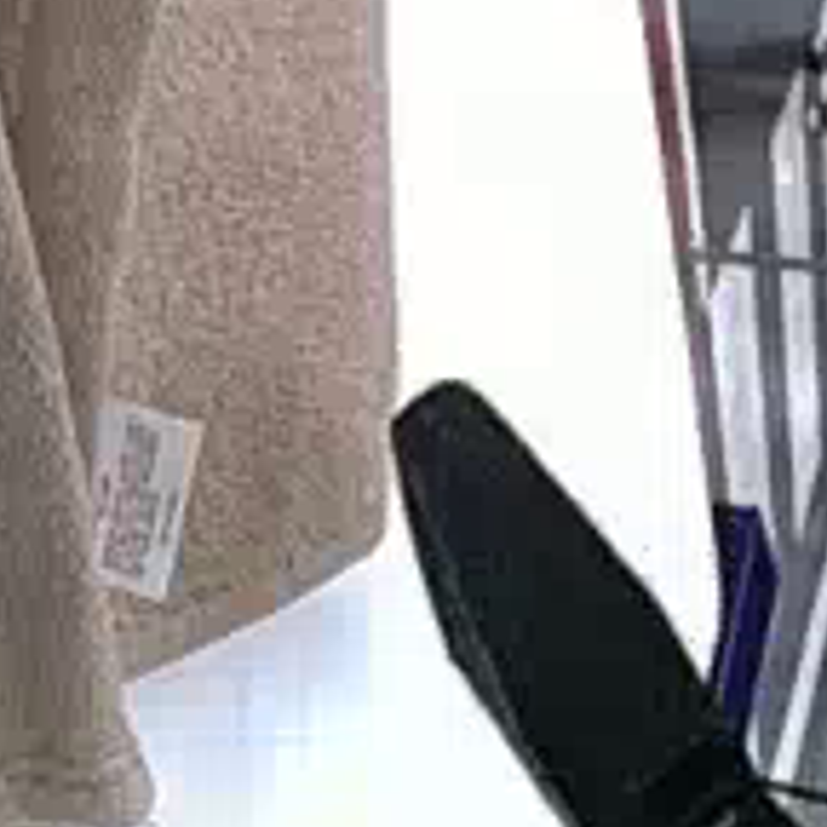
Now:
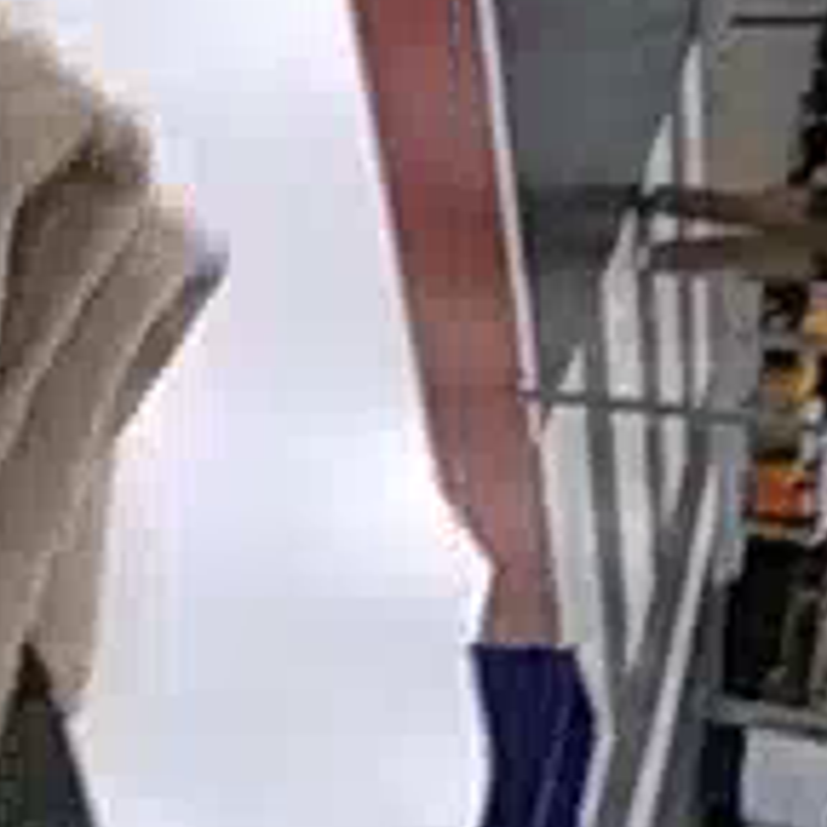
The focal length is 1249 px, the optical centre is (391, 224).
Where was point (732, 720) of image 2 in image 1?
out of view
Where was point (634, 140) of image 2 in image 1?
out of view
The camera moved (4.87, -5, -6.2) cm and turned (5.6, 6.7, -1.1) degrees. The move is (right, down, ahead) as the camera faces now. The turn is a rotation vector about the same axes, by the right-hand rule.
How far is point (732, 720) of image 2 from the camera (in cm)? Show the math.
Same point in image 1: out of view, so can't triangulate
Depth ≈ 847.9 cm
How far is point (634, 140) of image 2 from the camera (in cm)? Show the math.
Same point in image 1: out of view, so can't triangulate
Depth ≈ 526.5 cm
